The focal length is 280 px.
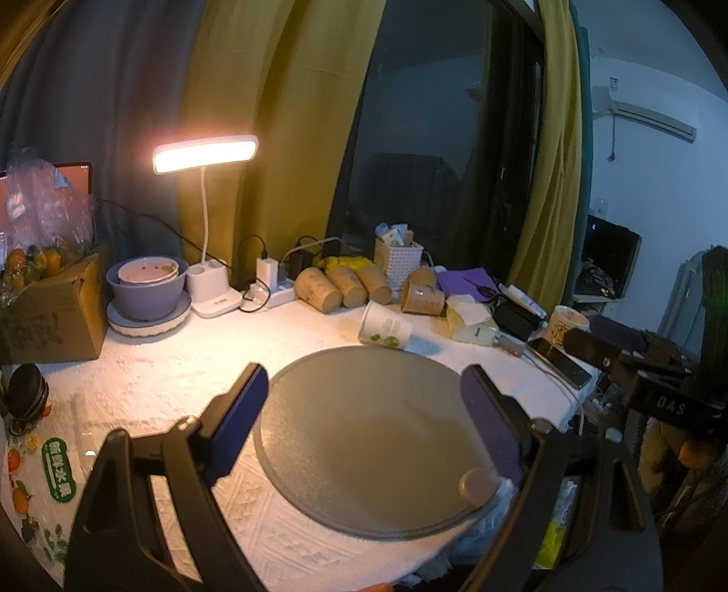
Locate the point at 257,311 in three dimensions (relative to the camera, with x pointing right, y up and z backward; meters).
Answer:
(-0.204, -0.033, -0.517)

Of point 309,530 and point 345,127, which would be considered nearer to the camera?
point 309,530

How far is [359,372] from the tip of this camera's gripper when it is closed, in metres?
0.280

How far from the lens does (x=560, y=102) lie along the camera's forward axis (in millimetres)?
780

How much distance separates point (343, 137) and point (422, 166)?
17.24 inches

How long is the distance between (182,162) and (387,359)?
42.8cm

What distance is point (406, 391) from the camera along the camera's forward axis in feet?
1.216

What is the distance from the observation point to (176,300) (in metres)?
0.414

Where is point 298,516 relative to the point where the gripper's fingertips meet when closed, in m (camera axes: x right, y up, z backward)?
(-0.058, -0.165, -0.058)

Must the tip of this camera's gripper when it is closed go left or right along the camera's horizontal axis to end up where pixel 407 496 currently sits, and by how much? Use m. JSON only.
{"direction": "right", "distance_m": 0.045}

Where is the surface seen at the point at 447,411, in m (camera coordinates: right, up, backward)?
(0.114, -0.157, -0.339)

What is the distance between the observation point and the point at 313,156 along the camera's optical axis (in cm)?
52.9

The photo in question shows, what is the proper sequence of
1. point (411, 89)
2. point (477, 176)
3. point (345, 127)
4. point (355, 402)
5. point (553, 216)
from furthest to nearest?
point (477, 176) > point (553, 216) > point (411, 89) > point (345, 127) > point (355, 402)

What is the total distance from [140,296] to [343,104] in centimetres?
53.0

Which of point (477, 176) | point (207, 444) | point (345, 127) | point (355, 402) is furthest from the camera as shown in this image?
point (477, 176)

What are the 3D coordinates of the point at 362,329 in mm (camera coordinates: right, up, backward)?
(0, -56, -450)

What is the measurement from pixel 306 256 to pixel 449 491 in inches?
20.33

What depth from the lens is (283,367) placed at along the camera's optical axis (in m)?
0.386

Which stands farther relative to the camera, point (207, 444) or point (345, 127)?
point (345, 127)

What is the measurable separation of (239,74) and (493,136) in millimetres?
1152

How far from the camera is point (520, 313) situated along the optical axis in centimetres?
60.8

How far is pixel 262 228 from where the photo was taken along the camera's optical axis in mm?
550

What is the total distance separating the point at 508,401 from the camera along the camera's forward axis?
8.5 centimetres

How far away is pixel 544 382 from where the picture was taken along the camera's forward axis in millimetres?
410

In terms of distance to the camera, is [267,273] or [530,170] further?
[530,170]

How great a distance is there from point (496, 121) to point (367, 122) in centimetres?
80.2

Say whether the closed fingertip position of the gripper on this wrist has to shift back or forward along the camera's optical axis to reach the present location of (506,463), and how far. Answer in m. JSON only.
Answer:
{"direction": "back", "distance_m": 0.060}
